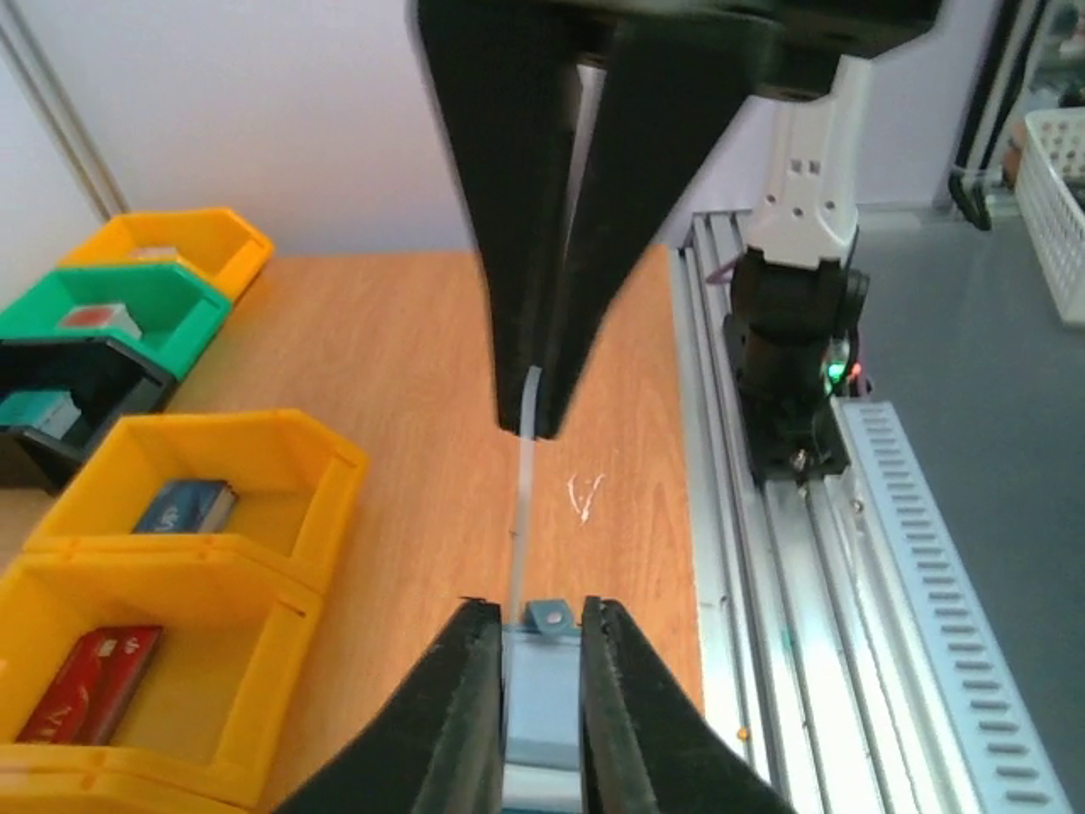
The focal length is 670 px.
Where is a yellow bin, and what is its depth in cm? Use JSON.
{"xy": [221, 246], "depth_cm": 76.8}
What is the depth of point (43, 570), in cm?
39.6
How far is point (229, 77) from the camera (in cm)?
71.9
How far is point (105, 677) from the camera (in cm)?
40.5
